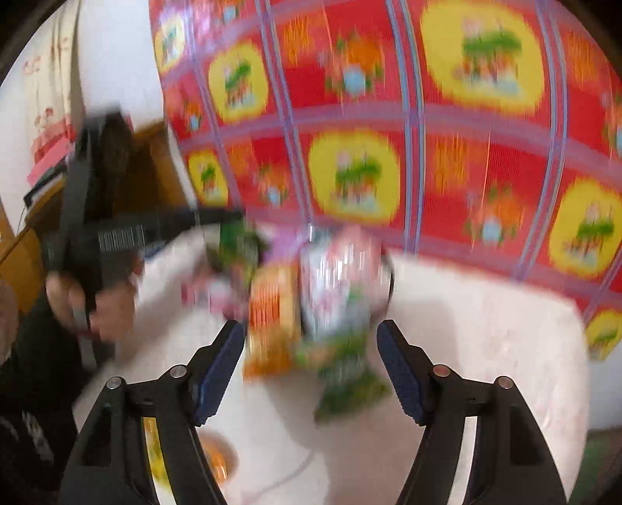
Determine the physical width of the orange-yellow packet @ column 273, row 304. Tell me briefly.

It measures about 3.8 centimeters.

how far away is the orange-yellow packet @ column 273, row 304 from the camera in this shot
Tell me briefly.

17.3 centimeters from the camera.

